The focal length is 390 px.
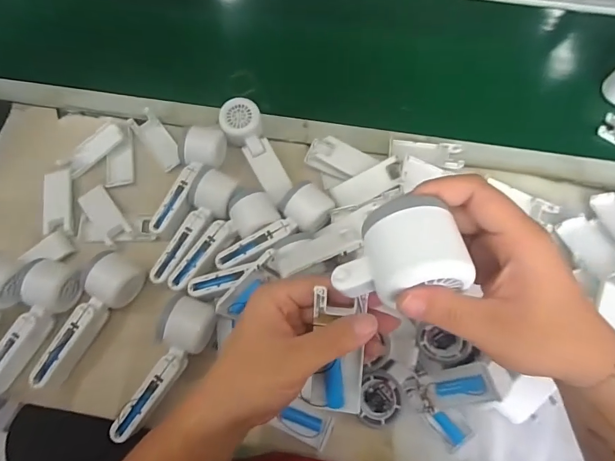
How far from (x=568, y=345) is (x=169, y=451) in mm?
268

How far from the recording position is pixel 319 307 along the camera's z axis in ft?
0.94

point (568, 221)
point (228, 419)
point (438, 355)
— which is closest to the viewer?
point (228, 419)

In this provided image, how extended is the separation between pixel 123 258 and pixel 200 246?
102mm

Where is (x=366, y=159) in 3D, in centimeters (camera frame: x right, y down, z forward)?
(8.1, -9.8, 53.1)

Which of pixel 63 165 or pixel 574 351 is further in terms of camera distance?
pixel 63 165

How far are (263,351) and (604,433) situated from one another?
224 millimetres

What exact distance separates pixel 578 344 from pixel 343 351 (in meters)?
0.14

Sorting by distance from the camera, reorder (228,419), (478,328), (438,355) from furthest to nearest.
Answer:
(438,355)
(228,419)
(478,328)

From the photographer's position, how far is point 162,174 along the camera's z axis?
0.56 meters

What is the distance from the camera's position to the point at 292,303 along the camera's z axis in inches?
11.46

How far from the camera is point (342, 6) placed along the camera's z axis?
2.453 feet

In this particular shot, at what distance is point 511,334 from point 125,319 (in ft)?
1.49

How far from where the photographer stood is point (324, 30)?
0.76 meters

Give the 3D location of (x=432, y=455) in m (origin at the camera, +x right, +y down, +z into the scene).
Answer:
(0.142, 0.257, 0.457)

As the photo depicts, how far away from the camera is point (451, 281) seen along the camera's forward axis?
22.4cm

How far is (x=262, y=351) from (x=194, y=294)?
0.23m

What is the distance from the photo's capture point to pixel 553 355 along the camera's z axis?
0.23 metres

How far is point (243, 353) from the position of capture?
0.28 m

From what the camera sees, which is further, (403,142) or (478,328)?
(403,142)

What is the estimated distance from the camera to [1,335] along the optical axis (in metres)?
0.47

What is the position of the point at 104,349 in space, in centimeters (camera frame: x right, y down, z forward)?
(-25.9, 15.1, 49.6)

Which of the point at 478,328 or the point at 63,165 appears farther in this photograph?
the point at 63,165
